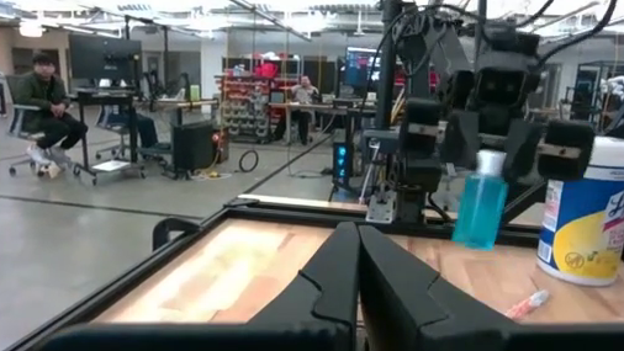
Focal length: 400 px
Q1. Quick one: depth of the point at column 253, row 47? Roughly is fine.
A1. 4.8 m

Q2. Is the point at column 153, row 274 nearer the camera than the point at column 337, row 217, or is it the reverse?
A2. the point at column 153, row 274

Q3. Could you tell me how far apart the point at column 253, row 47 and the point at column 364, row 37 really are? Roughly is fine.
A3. 1.3 m

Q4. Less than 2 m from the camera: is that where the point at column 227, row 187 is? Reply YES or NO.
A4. NO

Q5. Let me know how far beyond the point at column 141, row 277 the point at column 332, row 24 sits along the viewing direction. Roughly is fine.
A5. 4.1 m

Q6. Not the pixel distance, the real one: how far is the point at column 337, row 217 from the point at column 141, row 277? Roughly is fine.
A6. 0.4 m

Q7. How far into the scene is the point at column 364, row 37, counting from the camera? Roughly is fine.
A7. 4.6 m

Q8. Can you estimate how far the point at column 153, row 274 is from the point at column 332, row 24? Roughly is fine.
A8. 4.6 m

